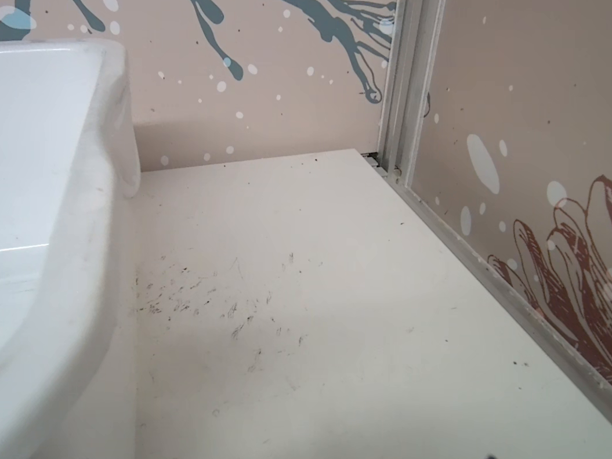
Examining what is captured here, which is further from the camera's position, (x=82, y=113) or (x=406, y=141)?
(x=406, y=141)

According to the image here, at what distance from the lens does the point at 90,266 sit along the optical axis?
0.278ft

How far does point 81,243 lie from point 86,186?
1.15 inches

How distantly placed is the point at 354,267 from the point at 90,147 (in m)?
0.222

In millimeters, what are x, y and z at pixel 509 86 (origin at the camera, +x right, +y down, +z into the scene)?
(173, -113, 352)

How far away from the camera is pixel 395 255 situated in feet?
1.104

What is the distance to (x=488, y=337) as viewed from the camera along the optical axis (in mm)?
266

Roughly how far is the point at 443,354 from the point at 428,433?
0.187 ft

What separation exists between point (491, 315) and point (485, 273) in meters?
0.128

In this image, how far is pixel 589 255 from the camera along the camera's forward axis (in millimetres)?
295

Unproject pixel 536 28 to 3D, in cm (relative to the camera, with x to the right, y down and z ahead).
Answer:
(17.6, -14.2, 31.9)

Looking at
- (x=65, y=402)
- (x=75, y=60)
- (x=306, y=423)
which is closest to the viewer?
(x=65, y=402)

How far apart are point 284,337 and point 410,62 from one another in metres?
0.351

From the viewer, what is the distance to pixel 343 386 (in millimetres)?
230

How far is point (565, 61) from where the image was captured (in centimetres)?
29.8

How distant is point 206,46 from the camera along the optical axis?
429mm

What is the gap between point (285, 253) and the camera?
0.329 meters

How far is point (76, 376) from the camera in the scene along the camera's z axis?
6.6 cm

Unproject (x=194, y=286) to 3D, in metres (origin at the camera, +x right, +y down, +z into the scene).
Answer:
(-0.085, 0.042, 0.292)

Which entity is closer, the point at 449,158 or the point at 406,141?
the point at 449,158

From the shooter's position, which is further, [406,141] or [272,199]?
[406,141]

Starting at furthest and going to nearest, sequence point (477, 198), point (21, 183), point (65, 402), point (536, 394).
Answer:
point (477, 198), point (21, 183), point (536, 394), point (65, 402)

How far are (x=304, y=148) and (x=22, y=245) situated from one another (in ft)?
1.071
